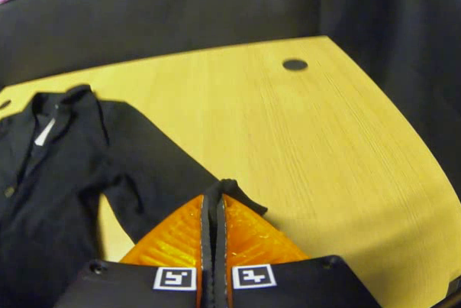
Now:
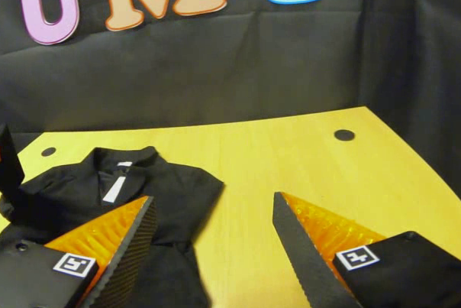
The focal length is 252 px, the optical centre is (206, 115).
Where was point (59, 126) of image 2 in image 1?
[17, 79]
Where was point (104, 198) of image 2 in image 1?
[36, 141]
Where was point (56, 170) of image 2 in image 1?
[3, 120]
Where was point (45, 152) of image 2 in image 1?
[2, 106]
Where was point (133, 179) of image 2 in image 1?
[60, 119]
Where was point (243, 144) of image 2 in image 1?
[178, 76]
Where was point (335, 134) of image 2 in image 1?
[284, 63]
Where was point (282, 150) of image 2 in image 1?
[218, 81]
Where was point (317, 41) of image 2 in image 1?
out of view
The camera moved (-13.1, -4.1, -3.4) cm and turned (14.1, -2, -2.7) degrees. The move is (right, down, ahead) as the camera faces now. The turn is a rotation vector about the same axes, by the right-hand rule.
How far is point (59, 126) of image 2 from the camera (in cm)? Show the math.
Same point in image 1: (17, 79)
Lens distortion: too large to triangulate
Depth by eye ≈ 82.7 cm
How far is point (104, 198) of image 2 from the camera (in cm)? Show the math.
Same point in image 1: (36, 141)
Lens distortion: too large to triangulate
Depth by eye ≈ 45.5 cm
